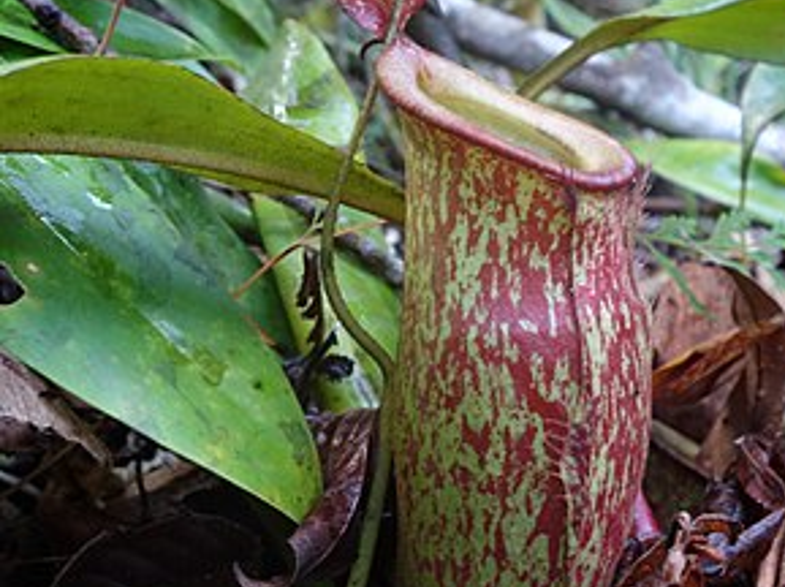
Input: What does the pitcher mouth measure lengthwise in cm? Roughly is fine. Say it as you would aloud.
Output: Six centimetres
Input: Which would the camera see as farther away: the red mottled pitcher or the curled dead leaf at x=721, y=362?
Output: The curled dead leaf
Input: Estimate the distance that separates the pitcher mouth at x=501, y=120 and the curled dead leaf at x=721, y=362. Report lengths in cm. Roughly is fine. Say it as you would aloud.
Output: Eleven centimetres
Input: What's the camera's distance to the pitcher mouth in cm? Roughly is fine. Say it as you would aloud.
Output: Thirty-seven centimetres
